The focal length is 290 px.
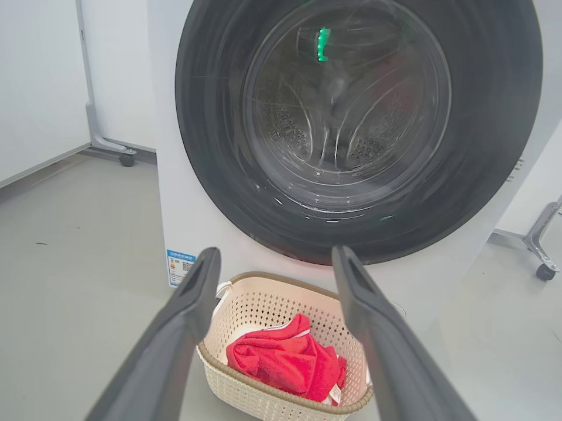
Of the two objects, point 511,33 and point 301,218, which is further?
point 301,218

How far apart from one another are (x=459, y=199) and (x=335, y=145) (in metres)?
0.196

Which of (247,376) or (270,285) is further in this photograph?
(270,285)

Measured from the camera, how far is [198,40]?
0.374 m

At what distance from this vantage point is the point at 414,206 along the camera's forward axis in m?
0.425

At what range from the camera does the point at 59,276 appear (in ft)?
1.741

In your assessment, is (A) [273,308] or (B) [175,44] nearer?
(B) [175,44]

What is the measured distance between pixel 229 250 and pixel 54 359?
334 millimetres

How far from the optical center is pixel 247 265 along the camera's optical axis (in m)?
0.577

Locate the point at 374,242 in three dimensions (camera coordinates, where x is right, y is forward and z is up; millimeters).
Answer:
(147, 452, -51)

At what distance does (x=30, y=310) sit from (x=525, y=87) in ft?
2.562

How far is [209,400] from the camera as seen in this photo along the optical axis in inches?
18.22

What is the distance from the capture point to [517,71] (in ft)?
1.028

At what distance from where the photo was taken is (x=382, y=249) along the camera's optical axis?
0.451 metres

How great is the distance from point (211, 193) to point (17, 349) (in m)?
0.391

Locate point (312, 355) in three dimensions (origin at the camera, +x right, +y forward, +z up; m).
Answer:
(0.054, 0.477, -0.249)

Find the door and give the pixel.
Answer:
[359,128]

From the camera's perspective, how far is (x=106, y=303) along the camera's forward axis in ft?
1.723
